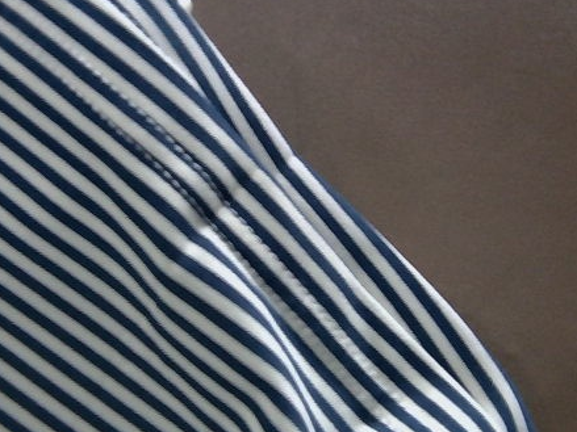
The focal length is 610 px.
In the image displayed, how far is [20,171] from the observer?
0.15m

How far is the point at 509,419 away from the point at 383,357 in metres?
0.03

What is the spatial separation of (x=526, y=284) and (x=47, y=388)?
124 millimetres

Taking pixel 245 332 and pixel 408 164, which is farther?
pixel 408 164

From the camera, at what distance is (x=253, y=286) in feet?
0.48

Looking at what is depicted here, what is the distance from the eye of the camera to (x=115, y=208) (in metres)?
0.15

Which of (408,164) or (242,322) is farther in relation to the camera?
(408,164)

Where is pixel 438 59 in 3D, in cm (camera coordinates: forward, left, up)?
(16.7, -4.0, 4.1)

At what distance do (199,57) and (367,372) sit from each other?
0.09 metres

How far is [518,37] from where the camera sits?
0.17 meters

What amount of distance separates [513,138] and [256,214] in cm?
7.1

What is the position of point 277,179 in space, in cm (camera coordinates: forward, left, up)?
(15.6, 0.3, 0.9)

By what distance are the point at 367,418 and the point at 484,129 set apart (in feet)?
0.27

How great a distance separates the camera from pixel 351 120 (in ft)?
0.54

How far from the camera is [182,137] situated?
0.15 m

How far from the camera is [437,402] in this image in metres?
0.15

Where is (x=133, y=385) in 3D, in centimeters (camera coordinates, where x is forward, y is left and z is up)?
(14.7, 3.8, -4.2)

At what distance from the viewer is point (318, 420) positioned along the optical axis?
0.476 feet

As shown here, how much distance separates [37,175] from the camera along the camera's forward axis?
149 millimetres

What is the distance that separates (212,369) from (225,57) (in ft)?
0.27

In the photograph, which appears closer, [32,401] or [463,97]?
[32,401]
